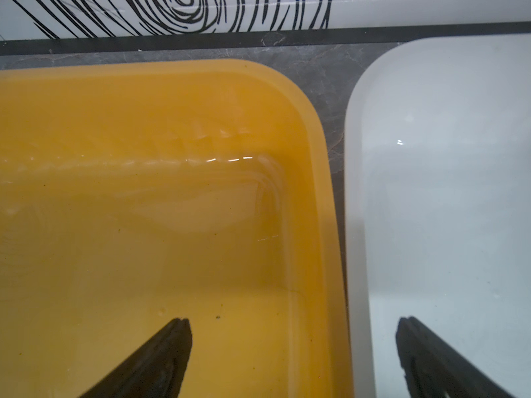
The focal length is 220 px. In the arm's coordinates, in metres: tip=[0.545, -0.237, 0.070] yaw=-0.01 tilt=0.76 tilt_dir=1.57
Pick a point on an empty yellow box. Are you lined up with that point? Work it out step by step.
Empty yellow box: at (148, 72)
Going straight down, the gripper lands at: (292, 307)
Gap right in the picture ~ -0.074 m
Gap up in the picture ~ 0.114 m
Picture right, in the arm's axes = (cos(yaw), sin(yaw)) = (cos(-0.01), sin(-0.01)) = (1.000, -0.010)
Picture up, in the arm's axes = (-sin(yaw), cos(yaw)) = (0.010, 1.000)
Move = gap right * picture right + gap up * picture up = -0.074 * (1.000, -0.010) + 0.114 * (0.010, 1.000) = (-0.073, 0.115) m
New position = tip + move = (0.545, -0.237) + (-0.073, 0.115) = (0.472, -0.122) m
Distance to move = sqrt((-0.073)**2 + 0.115**2) = 0.136 m
Lined up (within 0.02 m)? 0.136 >= 0.02, so no
